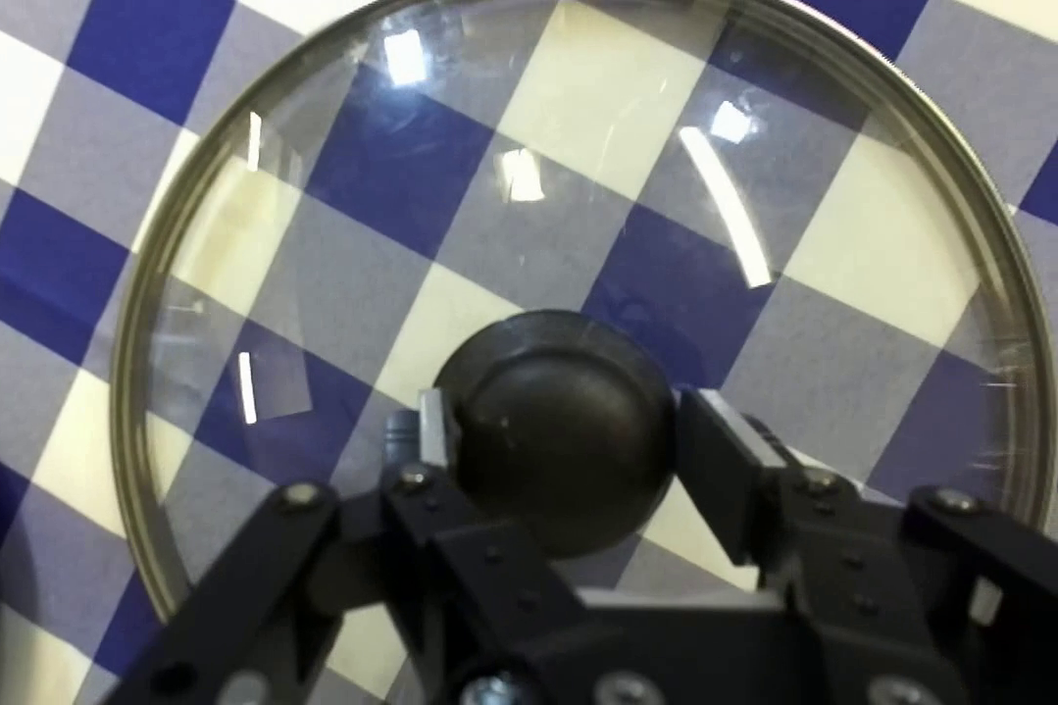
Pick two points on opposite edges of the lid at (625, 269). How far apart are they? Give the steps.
Physical size ~ 24.1 cm
Opposite edges: (122, 323), (1012, 229)
Apparent size = sqrt((1012 - 122)**2 + (323 - 229)**2) = 895 px
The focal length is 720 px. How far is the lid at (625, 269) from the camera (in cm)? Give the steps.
Depth = focal length * physical size / apparent size = 720 * 24.1 / 895 = 19.4 cm
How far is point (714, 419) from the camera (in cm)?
15.1
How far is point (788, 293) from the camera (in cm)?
19.5
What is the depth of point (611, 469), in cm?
15.7
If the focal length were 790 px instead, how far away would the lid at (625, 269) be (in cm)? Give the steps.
Depth = focal length * physical size / apparent size = 790 * 24.1 / 895 = 21.3 cm
